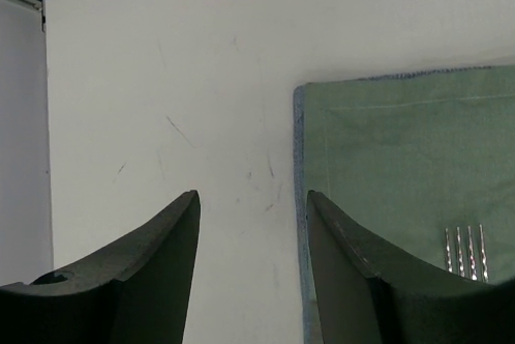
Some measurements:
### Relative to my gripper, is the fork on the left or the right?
Pretty sure it's right.

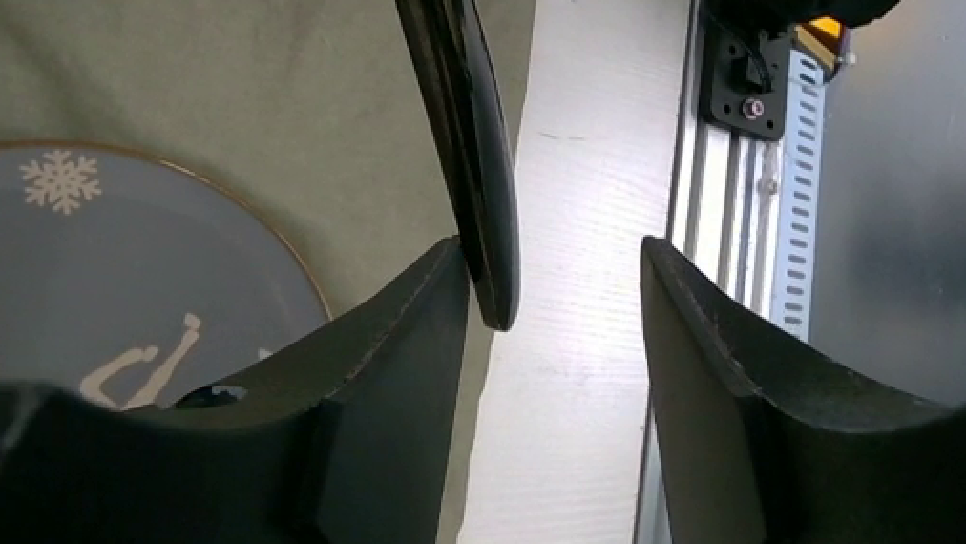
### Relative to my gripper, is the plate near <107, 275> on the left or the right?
Pretty sure it's left.

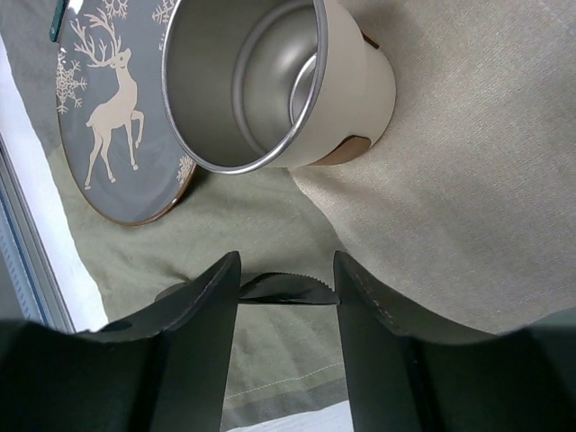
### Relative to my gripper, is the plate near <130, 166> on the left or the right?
Pretty sure it's left.

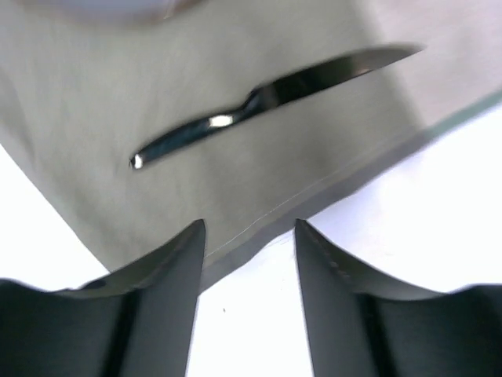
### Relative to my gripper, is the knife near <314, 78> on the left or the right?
Pretty sure it's right.

